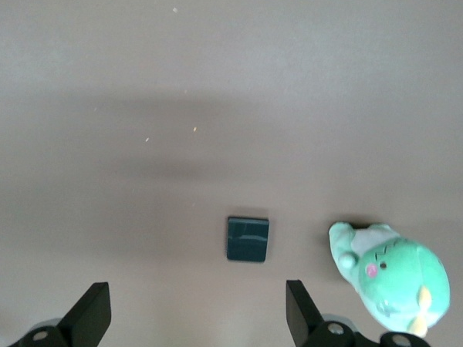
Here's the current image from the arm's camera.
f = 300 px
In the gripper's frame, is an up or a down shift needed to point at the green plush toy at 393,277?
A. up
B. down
B
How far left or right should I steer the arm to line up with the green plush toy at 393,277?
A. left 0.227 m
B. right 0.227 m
B
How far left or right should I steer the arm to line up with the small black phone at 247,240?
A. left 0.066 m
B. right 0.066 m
B
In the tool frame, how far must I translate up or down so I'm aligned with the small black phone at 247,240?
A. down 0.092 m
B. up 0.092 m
A
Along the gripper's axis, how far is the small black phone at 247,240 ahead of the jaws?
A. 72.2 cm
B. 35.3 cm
B
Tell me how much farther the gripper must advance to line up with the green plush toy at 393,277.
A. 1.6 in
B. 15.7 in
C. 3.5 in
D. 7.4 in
D
